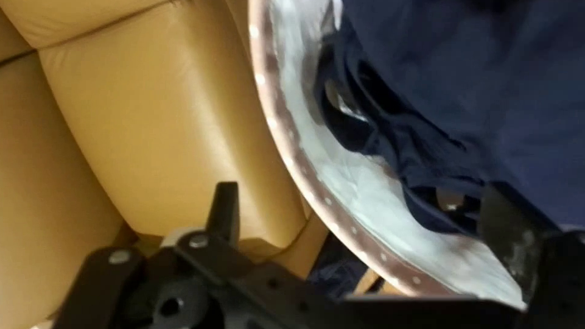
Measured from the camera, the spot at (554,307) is 87 mm away.
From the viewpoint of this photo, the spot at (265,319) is 85 mm away.
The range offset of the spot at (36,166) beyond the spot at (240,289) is 706 mm.
